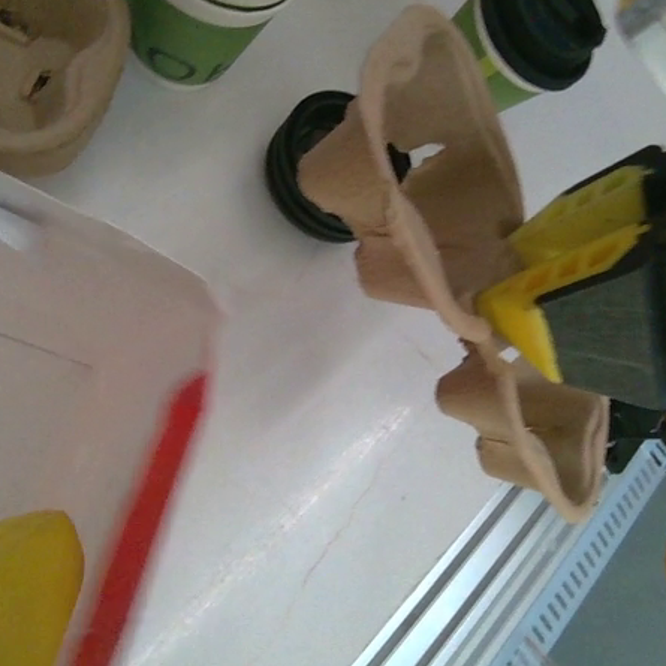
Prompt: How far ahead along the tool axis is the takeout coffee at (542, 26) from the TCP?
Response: About 12.4 in

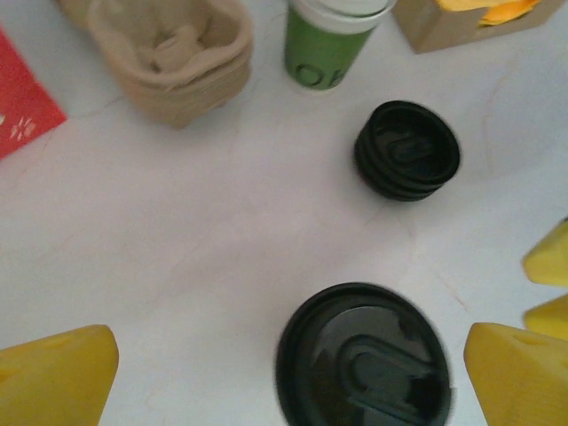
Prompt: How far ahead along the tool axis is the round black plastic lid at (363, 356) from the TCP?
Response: About 1.8 in

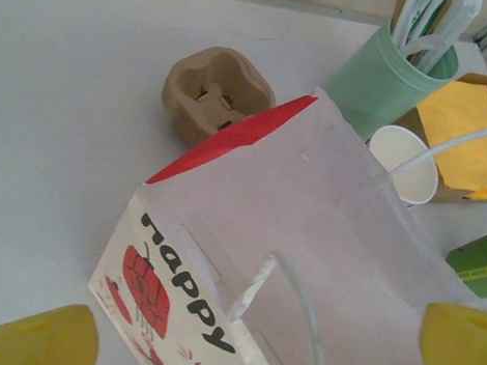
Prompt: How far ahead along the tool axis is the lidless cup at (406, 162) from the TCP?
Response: About 12.1 in

